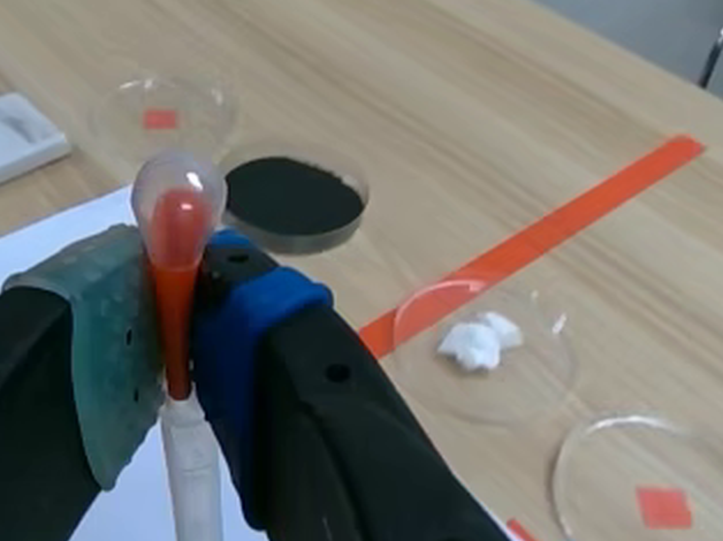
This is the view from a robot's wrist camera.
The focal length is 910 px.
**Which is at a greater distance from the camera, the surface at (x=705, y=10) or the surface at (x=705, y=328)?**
the surface at (x=705, y=10)

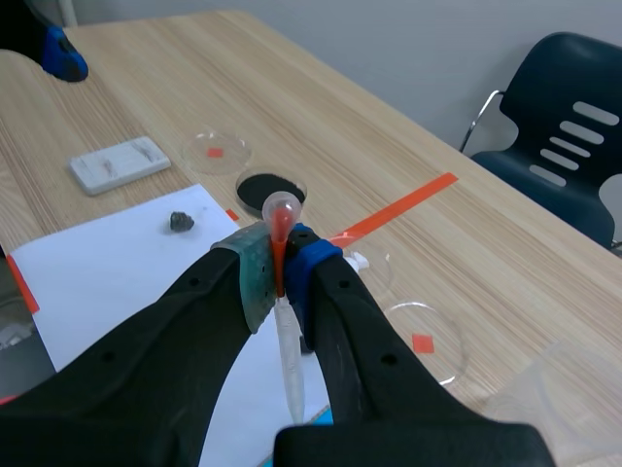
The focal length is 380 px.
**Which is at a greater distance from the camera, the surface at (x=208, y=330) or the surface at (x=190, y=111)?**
the surface at (x=190, y=111)

